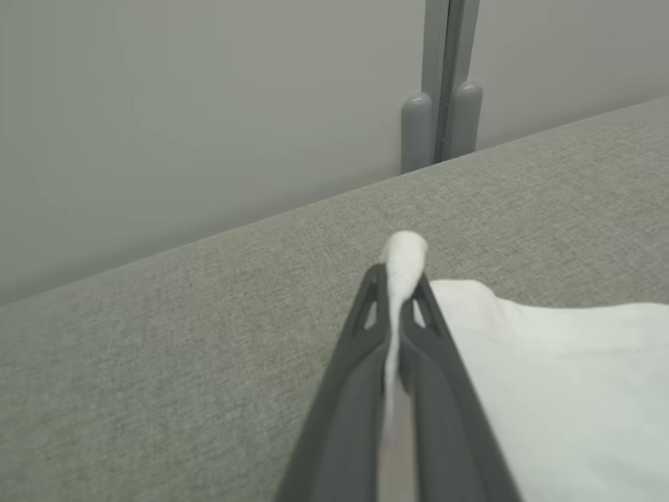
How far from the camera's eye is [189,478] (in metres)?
0.128

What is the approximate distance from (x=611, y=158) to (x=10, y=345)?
294 millimetres

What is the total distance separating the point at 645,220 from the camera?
16.0cm

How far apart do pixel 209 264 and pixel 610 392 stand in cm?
16.8

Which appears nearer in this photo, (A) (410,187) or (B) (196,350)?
(B) (196,350)

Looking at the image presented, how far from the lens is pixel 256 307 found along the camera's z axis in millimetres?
169

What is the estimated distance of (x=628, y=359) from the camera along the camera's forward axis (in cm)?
11.8

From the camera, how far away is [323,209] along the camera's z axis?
0.207 m

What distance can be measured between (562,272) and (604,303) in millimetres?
20

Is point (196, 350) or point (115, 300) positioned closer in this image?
point (196, 350)

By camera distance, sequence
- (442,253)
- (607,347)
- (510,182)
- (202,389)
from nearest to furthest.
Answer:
(607,347), (202,389), (442,253), (510,182)

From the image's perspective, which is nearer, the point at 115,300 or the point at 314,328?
the point at 314,328

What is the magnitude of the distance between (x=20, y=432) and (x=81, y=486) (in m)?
0.036

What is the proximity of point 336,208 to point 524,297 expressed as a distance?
0.101 metres

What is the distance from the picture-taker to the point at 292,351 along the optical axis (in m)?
0.151

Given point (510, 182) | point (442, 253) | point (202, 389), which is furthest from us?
point (510, 182)

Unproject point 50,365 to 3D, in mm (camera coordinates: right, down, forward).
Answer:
(-107, 43, 169)

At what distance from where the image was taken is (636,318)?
12.6cm

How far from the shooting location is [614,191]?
178 mm

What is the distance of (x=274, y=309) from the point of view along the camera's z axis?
0.545 feet

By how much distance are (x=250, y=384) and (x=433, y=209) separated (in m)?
0.111

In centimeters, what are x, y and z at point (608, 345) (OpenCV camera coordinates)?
(9.3, 3.2, 12.3)

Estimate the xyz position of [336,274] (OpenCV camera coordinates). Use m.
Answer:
(0.001, 0.010, 0.173)
